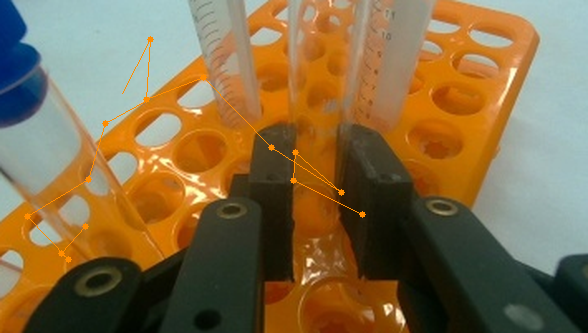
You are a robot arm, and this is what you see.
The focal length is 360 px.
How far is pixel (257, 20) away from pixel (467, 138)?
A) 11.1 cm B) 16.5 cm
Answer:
A
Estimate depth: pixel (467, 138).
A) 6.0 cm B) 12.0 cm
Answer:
B
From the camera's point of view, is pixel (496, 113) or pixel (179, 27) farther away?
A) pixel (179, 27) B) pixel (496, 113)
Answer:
A
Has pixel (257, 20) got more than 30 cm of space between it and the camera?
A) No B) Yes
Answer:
A
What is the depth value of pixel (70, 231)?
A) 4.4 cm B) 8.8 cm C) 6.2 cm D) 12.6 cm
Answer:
C
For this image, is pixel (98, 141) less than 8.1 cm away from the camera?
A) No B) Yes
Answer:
A
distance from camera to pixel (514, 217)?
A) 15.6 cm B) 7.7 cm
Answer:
A
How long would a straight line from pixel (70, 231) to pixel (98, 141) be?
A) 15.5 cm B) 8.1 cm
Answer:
B
